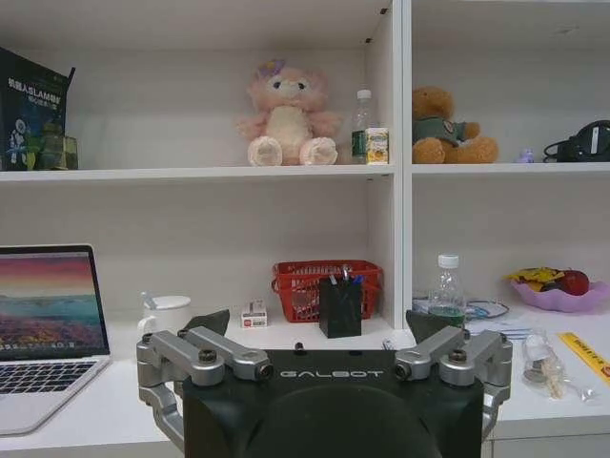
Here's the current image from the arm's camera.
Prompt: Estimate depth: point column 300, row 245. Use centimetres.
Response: About 100.3 centimetres.

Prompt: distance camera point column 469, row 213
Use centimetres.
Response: About 102.2 centimetres.

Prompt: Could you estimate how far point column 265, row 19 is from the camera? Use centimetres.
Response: About 79.8 centimetres.

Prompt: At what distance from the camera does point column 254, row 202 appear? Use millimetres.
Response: About 986 millimetres.

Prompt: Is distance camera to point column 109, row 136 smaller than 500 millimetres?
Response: No.

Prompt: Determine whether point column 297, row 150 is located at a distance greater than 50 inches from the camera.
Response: No.

